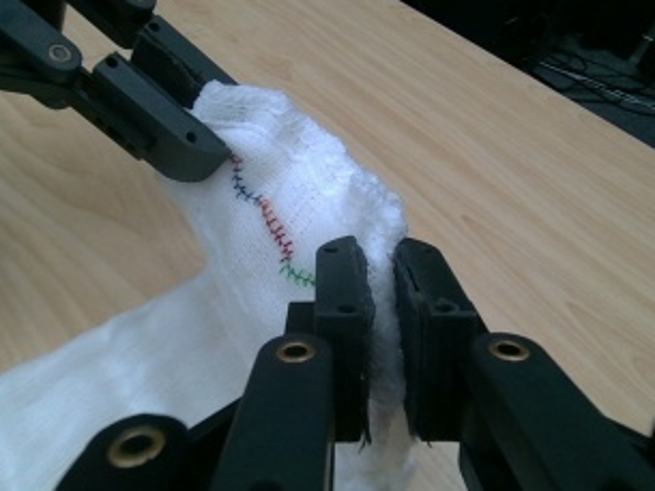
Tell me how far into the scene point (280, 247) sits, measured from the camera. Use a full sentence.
In camera coordinates, point (280, 247) has a depth of 4.4 in.
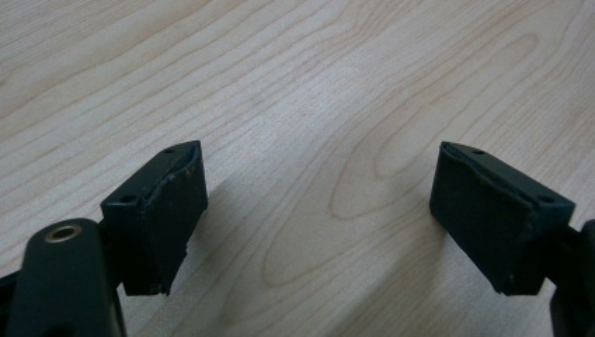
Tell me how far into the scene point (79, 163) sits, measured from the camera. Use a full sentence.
In camera coordinates, point (79, 163) has a depth of 4.3 in.
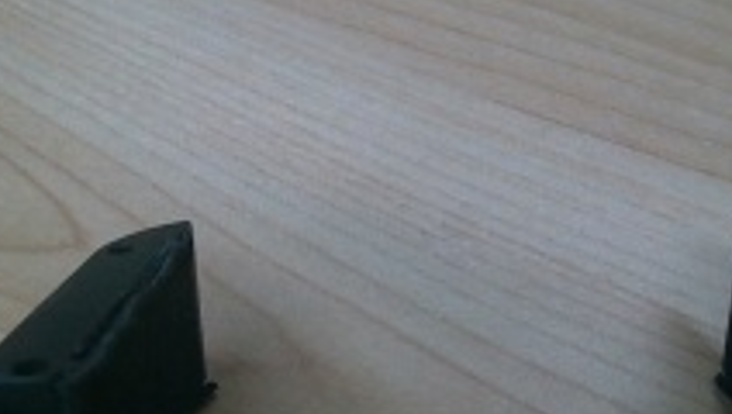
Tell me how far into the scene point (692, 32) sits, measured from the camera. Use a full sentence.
In camera coordinates, point (692, 32) has a depth of 5.2 in.
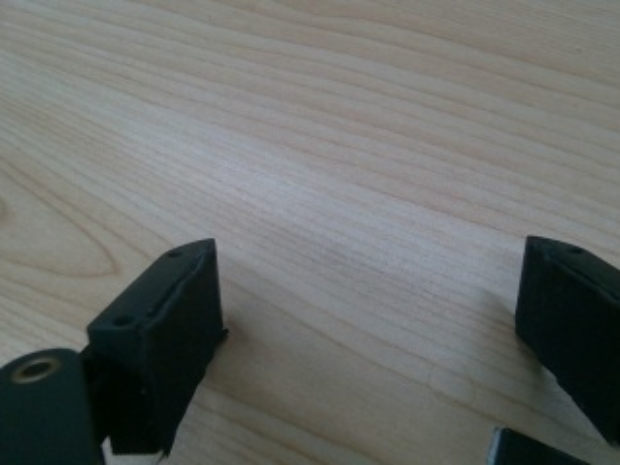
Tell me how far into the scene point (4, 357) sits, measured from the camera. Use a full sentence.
In camera coordinates, point (4, 357) has a depth of 4.1 in.
